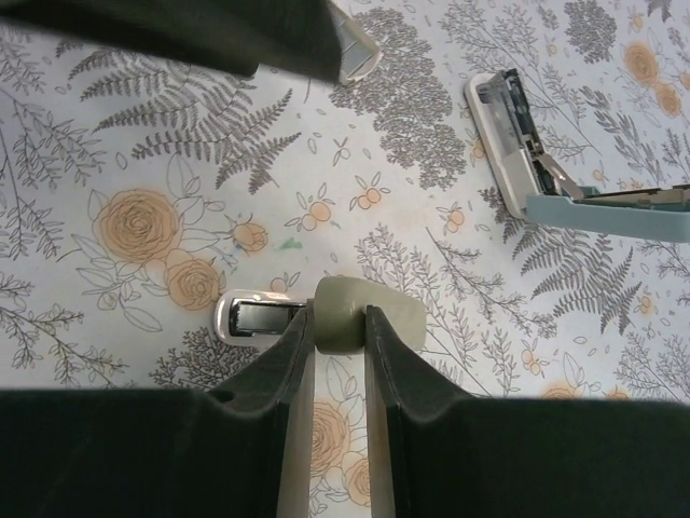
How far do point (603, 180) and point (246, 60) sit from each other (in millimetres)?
324

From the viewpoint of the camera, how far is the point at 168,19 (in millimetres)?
81

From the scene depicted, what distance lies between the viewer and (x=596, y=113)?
0.341 metres

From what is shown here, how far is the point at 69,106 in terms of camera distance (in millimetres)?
217

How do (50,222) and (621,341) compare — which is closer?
(50,222)

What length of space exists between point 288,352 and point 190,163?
168 millimetres

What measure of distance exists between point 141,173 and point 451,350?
207 millimetres

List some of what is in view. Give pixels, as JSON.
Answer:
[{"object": "olive-gold bar", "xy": [361, 308]}]

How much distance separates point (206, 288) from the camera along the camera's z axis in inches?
8.89

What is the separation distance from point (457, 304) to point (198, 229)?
0.540ft

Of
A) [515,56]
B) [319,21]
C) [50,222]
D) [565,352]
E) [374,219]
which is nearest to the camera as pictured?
[319,21]

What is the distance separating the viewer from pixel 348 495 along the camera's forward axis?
0.234 m

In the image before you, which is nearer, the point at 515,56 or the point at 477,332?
the point at 477,332

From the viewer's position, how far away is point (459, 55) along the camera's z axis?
30.4 centimetres

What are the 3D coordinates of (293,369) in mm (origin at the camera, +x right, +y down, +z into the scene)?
(-11, 23, 90)

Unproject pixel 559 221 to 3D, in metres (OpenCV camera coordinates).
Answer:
(0.132, -0.026, 0.259)

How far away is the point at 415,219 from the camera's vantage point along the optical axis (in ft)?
0.895

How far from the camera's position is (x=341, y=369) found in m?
0.243
